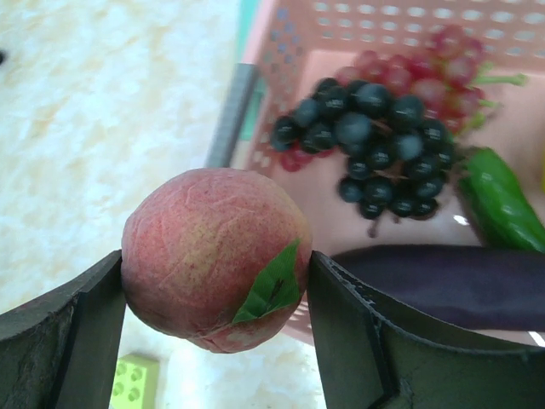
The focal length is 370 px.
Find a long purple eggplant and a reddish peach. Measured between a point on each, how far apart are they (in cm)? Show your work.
Long purple eggplant: pixel (482, 285), depth ≈ 18.6 cm
Reddish peach: pixel (204, 248), depth ≈ 11.6 cm
Difference across the image ≈ 14.0 cm
Depth difference = 18.6 − 11.6 = 7.0 cm
Total distance = √(difference across the image² + depth difference²) = √(14.0² + 7.0²) = 15.7 cm
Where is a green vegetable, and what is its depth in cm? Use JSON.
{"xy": [502, 200], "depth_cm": 21.1}
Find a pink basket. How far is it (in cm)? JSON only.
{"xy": [379, 17], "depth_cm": 23.7}
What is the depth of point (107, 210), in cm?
36.0
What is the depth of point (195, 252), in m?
0.116
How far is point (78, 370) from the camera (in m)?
0.091
